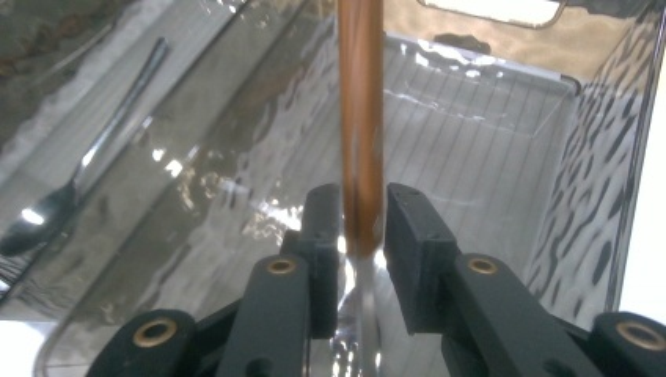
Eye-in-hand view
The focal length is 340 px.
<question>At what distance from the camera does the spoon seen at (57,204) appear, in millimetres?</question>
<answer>Roughly 210 millimetres.</answer>
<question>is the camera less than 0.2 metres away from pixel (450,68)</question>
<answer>No.</answer>
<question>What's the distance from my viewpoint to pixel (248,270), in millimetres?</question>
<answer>Roughly 189 millimetres.</answer>
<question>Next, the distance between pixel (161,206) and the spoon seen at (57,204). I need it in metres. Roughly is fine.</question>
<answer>Roughly 0.13 metres.</answer>
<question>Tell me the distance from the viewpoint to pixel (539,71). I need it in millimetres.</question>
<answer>Roughly 224 millimetres.</answer>
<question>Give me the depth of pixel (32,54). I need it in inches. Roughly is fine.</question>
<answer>Roughly 9 inches.</answer>
